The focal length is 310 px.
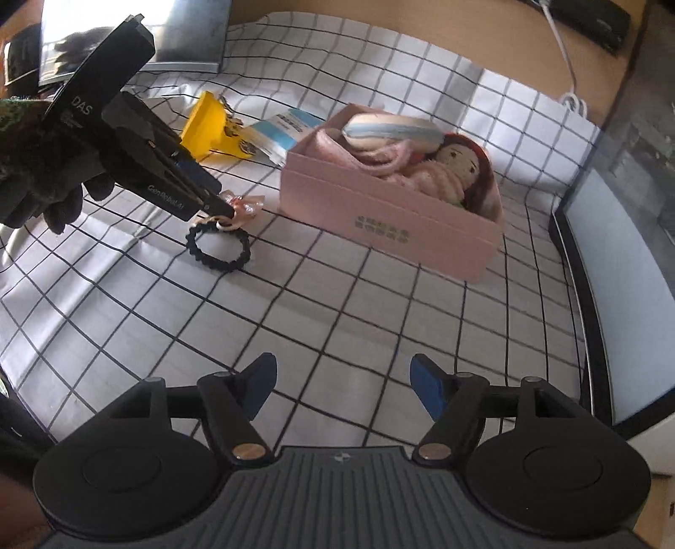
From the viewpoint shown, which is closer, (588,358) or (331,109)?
(588,358)

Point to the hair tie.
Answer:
(220, 245)

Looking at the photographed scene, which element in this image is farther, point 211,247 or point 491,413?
point 211,247

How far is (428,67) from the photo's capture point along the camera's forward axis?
0.366 meters

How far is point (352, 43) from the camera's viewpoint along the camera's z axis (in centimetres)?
38.5

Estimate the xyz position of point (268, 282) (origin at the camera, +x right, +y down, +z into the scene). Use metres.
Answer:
(-0.057, -0.003, 0.245)

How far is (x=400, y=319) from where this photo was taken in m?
0.243

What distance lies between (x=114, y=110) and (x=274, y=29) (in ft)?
1.383

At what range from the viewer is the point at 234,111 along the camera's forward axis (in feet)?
1.397

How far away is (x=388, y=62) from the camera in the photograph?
0.383 meters

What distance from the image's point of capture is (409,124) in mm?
257

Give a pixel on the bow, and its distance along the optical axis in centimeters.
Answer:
[247,205], 28.2 centimeters

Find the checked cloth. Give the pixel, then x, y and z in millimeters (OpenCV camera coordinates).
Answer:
[295, 296], at (-34, 8, 241)

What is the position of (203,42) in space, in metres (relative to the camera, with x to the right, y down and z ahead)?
(-0.200, -0.354, 0.327)

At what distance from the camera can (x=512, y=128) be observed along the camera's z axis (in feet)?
1.185

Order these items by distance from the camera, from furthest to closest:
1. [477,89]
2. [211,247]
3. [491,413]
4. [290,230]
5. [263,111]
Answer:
1. [263,111]
2. [477,89]
3. [290,230]
4. [211,247]
5. [491,413]

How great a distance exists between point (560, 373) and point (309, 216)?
0.277 m

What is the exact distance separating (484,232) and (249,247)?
199mm

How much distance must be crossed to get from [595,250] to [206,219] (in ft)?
1.340

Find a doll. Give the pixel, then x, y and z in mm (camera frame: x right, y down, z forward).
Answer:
(460,165), at (125, -126, 297)

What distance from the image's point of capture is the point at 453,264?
275 millimetres
